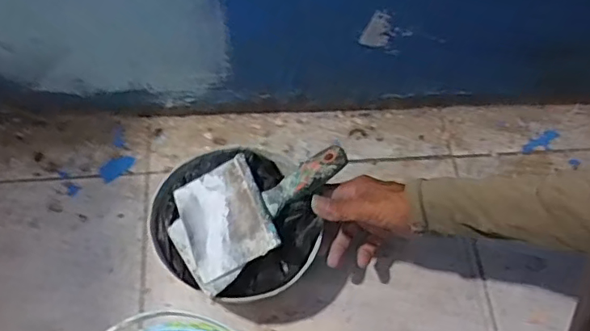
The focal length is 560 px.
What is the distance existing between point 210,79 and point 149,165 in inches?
5.43

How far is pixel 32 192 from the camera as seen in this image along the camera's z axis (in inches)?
27.17

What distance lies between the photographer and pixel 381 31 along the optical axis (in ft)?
2.106

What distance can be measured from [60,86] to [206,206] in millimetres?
261

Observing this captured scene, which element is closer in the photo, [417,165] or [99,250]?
[99,250]

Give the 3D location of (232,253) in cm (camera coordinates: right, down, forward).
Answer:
(-6.4, 8.9, 56.6)

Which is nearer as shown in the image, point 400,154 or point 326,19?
point 326,19

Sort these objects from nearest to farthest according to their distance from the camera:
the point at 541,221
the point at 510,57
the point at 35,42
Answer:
the point at 541,221
the point at 35,42
the point at 510,57

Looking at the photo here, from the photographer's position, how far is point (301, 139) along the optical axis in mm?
750

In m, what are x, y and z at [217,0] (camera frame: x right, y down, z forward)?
(-0.082, -0.173, 0.583)

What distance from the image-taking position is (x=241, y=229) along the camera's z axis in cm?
57.8

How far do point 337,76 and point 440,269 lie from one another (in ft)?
0.885

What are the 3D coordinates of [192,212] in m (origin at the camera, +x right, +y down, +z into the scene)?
(-0.111, 0.051, 0.603)

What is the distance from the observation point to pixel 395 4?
1.998 ft

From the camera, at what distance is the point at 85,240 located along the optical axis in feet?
2.194

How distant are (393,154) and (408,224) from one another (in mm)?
208

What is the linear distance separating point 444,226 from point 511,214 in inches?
2.52

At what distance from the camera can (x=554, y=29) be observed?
673 millimetres

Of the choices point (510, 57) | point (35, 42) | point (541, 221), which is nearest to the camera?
point (541, 221)

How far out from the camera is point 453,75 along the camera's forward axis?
0.720 metres

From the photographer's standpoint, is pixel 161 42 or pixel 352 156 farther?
pixel 352 156

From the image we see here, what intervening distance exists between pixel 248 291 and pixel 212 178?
13.1cm

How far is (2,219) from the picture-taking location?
66.6 cm
